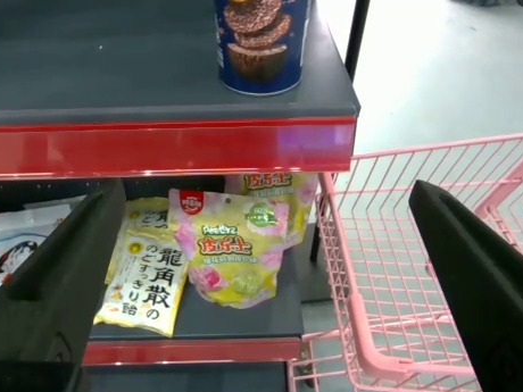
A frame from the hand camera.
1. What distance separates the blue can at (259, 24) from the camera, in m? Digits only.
0.240
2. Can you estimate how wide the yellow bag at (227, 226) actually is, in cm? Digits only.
15.5
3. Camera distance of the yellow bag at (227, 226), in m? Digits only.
0.534
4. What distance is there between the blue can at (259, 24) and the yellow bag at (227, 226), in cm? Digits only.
33.1
